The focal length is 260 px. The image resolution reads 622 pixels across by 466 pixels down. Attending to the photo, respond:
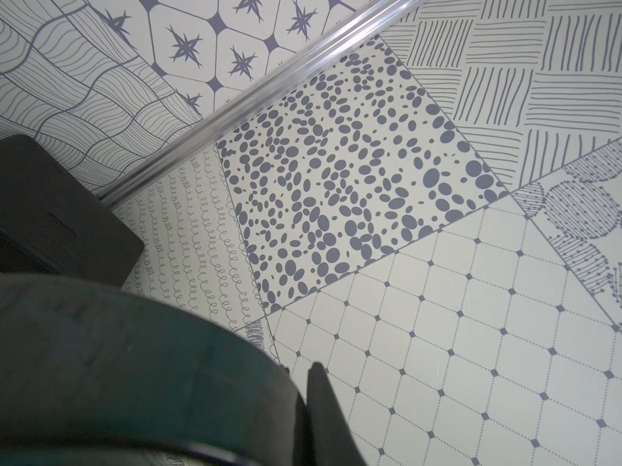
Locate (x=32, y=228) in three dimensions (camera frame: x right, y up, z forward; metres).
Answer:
(-0.353, 0.006, 0.309)

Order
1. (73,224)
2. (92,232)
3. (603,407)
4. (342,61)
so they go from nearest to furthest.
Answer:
(603,407)
(73,224)
(92,232)
(342,61)

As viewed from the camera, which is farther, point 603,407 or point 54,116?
point 54,116

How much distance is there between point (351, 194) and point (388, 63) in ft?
0.706

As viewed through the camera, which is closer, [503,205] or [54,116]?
[503,205]

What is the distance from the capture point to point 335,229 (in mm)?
373

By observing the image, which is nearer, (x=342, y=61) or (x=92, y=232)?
(x=92, y=232)

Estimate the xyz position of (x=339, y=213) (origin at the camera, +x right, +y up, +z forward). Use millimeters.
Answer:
(40, 26, 377)

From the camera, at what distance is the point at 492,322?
0.294 m

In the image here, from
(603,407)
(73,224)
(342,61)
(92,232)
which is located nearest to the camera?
(603,407)

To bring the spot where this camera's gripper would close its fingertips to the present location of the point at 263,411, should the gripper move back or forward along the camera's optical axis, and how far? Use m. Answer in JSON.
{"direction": "back", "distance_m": 0.043}

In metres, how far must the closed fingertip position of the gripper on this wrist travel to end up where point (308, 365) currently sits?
0.268

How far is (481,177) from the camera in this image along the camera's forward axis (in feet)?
1.092

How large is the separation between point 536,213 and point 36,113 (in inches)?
26.05

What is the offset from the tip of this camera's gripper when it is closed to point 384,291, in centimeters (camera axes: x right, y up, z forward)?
(9.6, -1.8, 23.8)

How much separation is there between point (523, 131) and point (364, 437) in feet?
1.274

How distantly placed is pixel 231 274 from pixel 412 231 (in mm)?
271

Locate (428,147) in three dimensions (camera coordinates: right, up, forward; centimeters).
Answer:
(15.8, 10.9, 36.3)

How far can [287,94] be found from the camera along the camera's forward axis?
466mm

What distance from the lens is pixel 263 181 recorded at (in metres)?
0.433

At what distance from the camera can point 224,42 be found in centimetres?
37.9

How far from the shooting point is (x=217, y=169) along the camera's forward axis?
18.68 inches

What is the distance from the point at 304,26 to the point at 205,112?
8.51 inches

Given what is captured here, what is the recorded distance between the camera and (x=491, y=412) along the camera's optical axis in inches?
10.92

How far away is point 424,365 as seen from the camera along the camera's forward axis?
0.303 m

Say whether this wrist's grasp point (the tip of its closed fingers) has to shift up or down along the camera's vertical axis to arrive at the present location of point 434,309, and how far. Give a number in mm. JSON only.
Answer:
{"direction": "down", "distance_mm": 34}

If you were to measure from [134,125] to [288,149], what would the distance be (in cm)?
26.8
